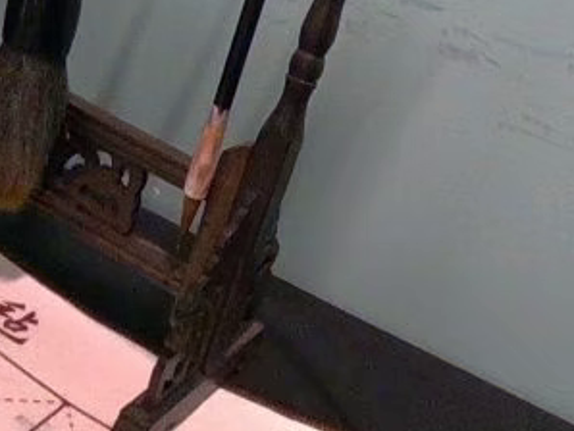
Estimate the camera's range to the point at (151,412).
Options: 112.3 cm | 30.0 cm | 58.0 cm | 217.4 cm
Answer:
30.0 cm
Which has the larger distance to the camera, the point at (85,301) or the point at (156,58)?
Options: the point at (85,301) | the point at (156,58)
Answer:
the point at (156,58)
What distance separates the point at (482,102) from the camera?
Options: 38.2 cm | 18.9 cm
Answer:
38.2 cm
